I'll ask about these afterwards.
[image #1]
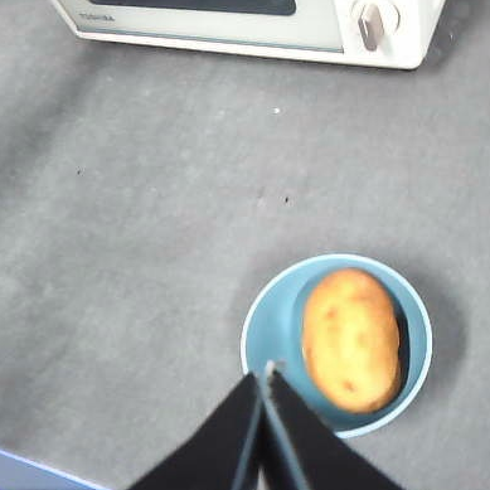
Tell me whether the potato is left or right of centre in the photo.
right

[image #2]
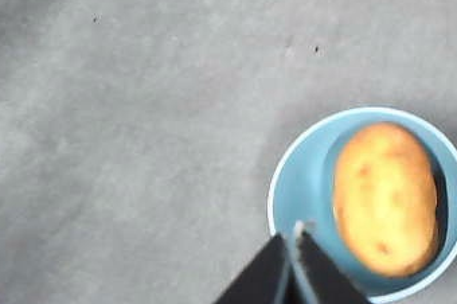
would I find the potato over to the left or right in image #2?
right

